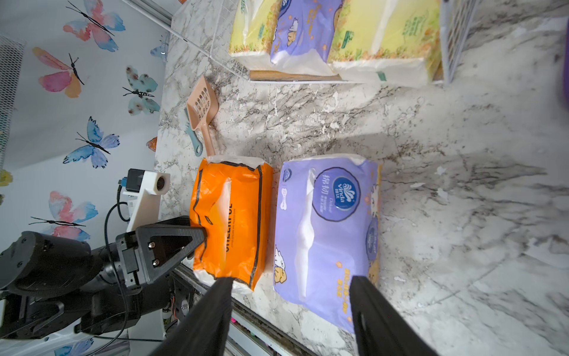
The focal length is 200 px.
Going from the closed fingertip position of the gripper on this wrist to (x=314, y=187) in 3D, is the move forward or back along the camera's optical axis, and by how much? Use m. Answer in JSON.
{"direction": "forward", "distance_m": 0.083}

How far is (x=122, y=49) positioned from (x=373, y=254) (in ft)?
2.890

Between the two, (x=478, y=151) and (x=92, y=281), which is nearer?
(x=478, y=151)

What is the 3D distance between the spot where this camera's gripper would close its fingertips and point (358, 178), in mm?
103

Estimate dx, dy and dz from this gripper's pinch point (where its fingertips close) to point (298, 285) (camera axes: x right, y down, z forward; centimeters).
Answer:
(1.1, 4.5, 9.1)

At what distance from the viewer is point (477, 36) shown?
0.567 feet

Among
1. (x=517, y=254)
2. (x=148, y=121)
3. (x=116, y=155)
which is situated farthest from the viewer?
(x=148, y=121)

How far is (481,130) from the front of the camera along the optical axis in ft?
0.541

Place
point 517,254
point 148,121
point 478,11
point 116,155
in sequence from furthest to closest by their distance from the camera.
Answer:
1. point 148,121
2. point 116,155
3. point 478,11
4. point 517,254

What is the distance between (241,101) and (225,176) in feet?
0.607

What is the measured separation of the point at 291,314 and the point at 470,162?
253 millimetres

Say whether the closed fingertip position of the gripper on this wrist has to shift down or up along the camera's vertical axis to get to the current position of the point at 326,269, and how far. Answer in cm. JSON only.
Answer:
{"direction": "down", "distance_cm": 2.3}

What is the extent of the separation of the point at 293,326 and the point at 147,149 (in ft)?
2.344

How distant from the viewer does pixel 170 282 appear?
0.451 m

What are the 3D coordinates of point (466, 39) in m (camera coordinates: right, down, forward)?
(0.162, -0.114, 0.177)

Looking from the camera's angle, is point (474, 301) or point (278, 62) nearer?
point (474, 301)

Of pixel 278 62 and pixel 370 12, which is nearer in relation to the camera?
pixel 370 12

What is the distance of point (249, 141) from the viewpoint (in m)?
0.353

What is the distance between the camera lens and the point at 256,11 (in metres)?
0.271

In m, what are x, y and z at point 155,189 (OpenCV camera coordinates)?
(-0.179, 0.016, 0.273)

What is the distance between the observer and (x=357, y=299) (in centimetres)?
8.6

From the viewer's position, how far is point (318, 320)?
0.782ft

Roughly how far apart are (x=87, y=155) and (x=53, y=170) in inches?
3.00

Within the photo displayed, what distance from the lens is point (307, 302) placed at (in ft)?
0.593

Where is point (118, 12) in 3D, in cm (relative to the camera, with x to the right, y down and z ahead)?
(-52.6, -48.1, 62.4)

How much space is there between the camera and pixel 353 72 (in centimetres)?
19.6

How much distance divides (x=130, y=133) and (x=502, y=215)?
2.841 feet
